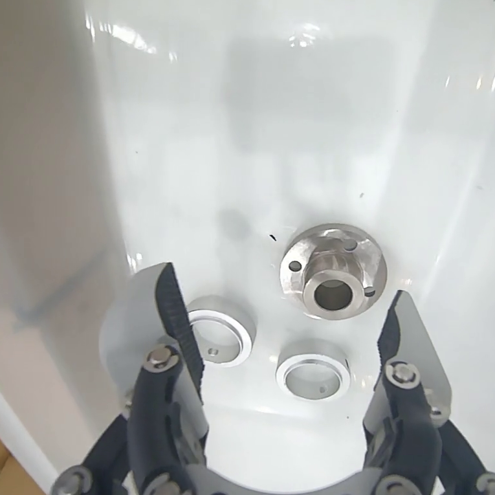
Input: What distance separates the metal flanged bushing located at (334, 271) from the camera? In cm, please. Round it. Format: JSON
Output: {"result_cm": 15}
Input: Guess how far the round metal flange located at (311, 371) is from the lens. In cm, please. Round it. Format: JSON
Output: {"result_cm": 21}
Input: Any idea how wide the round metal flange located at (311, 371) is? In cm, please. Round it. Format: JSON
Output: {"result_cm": 5}
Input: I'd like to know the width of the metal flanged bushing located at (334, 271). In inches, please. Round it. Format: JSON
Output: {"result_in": 2}
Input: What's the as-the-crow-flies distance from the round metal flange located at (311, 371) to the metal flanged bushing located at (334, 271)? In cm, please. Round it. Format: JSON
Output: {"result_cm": 9}
